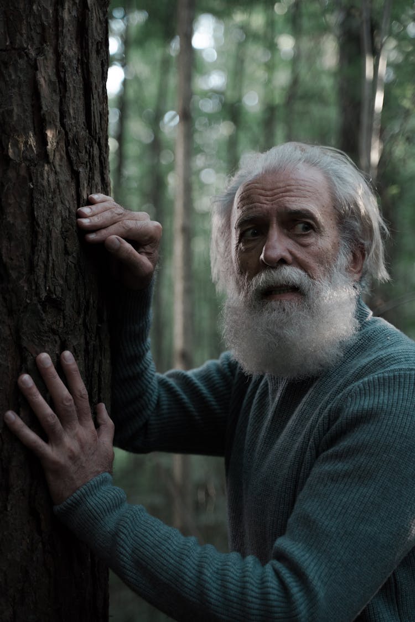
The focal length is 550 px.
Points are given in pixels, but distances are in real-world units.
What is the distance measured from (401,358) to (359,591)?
29.0 inches

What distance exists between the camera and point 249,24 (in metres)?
9.30

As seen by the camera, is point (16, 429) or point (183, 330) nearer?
point (16, 429)

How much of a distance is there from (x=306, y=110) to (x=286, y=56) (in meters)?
5.16

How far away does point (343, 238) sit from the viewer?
246 cm

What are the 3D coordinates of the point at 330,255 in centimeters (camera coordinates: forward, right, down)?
(238, 53, -24)

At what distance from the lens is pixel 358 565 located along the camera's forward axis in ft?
5.02

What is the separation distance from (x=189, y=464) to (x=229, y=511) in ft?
13.8

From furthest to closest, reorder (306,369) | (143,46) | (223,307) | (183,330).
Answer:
(143,46) > (183,330) > (223,307) > (306,369)

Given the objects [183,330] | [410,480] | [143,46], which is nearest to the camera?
[410,480]

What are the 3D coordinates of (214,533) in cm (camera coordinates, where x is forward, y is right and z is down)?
(736, 9, 295)

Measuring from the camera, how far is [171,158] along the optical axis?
55.1 feet

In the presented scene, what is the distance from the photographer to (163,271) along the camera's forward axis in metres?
17.9

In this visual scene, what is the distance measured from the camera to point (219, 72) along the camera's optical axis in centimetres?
1543

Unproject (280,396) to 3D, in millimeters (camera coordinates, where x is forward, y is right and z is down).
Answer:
(2254, 298, 349)

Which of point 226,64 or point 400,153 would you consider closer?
point 400,153

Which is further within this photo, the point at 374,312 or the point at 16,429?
the point at 374,312

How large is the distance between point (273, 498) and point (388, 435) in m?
0.56

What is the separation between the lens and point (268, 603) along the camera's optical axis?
1.53 metres

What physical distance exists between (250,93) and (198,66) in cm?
576

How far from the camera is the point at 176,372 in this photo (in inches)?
113

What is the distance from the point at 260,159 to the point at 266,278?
666 mm

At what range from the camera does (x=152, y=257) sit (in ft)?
6.98
